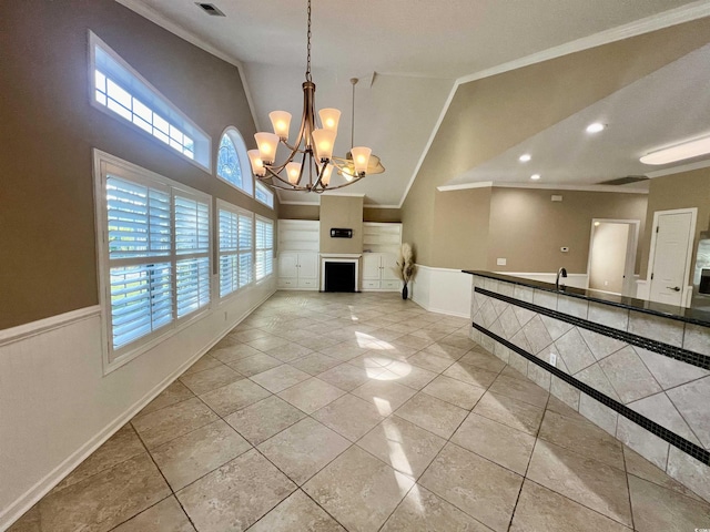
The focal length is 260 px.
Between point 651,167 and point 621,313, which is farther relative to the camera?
point 651,167

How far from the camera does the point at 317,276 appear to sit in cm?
791

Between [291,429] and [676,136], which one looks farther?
[676,136]

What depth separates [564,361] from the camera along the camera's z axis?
2.44 metres

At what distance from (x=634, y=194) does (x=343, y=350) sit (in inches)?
259

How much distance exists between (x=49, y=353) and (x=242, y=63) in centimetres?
448

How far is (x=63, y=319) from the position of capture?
1567 mm

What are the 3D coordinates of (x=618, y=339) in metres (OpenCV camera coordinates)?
(2.03, 0.57, 2.01)

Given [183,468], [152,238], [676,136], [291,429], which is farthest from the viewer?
[676,136]

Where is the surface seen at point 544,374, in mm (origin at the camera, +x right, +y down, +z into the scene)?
(1919, 1098, 2643)

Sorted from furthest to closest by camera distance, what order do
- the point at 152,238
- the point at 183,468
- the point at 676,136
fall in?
1. the point at 676,136
2. the point at 152,238
3. the point at 183,468

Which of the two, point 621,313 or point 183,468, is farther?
point 621,313

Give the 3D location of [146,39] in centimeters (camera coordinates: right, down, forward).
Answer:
(-182, -199, 228)

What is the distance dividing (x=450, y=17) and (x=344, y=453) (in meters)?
3.72

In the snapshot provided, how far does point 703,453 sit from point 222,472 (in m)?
2.83

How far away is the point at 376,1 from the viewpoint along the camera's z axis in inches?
88.9

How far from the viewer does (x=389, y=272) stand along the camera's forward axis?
8016mm

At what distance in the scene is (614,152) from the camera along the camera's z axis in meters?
3.42

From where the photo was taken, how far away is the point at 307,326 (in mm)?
4484

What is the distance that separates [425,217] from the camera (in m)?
6.10

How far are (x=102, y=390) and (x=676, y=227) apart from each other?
6949 mm

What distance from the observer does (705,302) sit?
3461 millimetres

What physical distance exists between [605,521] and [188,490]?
7.28ft
